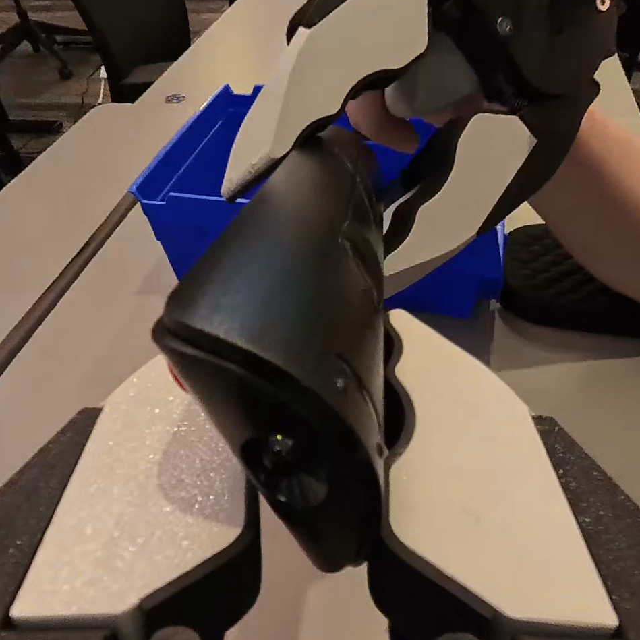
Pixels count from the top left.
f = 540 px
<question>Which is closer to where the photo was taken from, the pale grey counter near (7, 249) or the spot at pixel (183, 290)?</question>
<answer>the spot at pixel (183, 290)</answer>
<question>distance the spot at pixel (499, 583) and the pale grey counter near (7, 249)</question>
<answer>617 mm</answer>
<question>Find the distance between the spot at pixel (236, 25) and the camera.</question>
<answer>1149 mm</answer>
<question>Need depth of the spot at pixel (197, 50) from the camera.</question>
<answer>1059 mm</answer>
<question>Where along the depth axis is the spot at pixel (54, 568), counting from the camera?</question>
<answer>65 mm</answer>
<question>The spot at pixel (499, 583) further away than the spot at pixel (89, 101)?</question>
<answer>no</answer>
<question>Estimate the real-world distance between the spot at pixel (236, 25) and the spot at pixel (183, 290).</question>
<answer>1241 mm</answer>
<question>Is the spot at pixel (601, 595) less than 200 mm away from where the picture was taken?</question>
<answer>yes</answer>
